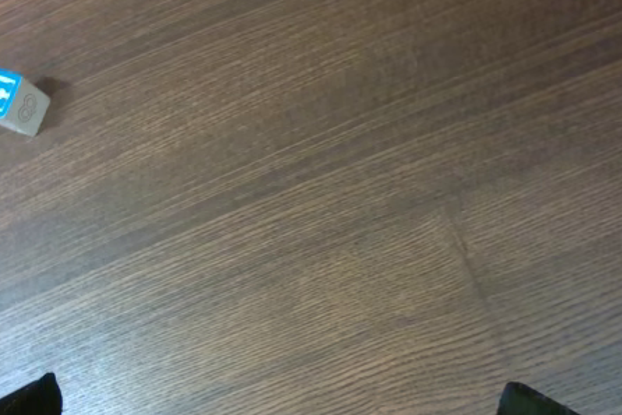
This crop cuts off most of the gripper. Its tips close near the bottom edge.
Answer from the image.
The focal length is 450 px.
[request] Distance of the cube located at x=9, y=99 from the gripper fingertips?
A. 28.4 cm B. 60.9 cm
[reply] A.
